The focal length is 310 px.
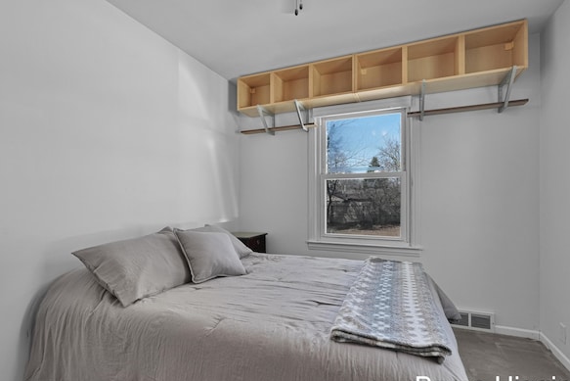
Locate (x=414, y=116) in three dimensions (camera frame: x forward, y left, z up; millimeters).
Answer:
(2994, -1251, 720)

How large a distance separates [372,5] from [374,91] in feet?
2.70

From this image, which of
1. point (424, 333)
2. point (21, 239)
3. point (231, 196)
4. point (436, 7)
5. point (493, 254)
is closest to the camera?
point (424, 333)

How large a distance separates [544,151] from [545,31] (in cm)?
99

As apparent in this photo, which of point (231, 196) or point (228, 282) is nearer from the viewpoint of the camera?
point (228, 282)

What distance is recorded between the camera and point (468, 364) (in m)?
2.24

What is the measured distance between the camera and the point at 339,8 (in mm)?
2278

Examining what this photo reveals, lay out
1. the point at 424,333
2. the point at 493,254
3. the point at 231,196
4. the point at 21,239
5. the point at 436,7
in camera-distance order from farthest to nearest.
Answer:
the point at 231,196 → the point at 493,254 → the point at 436,7 → the point at 21,239 → the point at 424,333

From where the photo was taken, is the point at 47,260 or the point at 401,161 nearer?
the point at 47,260

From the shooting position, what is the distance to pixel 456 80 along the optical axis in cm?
267

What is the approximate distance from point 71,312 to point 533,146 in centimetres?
358

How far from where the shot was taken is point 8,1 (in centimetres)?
166

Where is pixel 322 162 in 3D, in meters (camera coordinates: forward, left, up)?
(3.50, -0.42, 0.32)

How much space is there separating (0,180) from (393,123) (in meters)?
3.15

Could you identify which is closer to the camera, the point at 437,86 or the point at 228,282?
the point at 228,282

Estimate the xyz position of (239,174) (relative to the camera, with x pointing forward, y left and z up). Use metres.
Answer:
(3.80, 0.57, 0.19)

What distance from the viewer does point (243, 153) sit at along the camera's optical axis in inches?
150

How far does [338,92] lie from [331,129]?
0.41m

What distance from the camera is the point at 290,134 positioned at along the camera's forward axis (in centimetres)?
358

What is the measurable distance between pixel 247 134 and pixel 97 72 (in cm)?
186

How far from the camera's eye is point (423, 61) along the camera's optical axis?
296cm

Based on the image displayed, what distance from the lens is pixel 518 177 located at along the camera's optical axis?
8.88ft

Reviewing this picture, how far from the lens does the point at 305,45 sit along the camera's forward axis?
283cm
